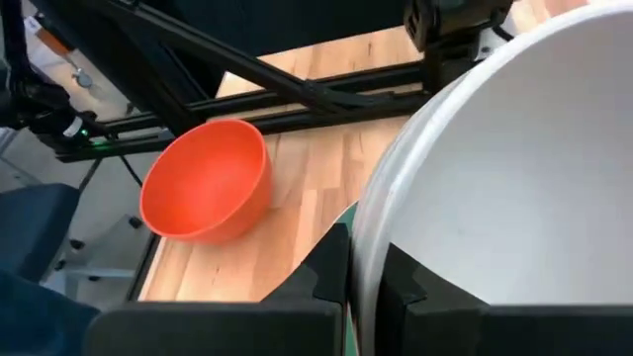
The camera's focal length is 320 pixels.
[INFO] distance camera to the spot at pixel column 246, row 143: 36.6 cm
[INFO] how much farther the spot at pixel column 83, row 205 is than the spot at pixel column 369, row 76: 159.1 cm
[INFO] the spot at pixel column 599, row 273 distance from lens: 13.6 cm
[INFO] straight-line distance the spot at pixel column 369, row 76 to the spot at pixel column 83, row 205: 223.9 cm
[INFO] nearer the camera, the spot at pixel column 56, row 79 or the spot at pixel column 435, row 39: The spot at pixel column 435, row 39
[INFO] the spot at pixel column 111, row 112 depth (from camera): 261.6 cm
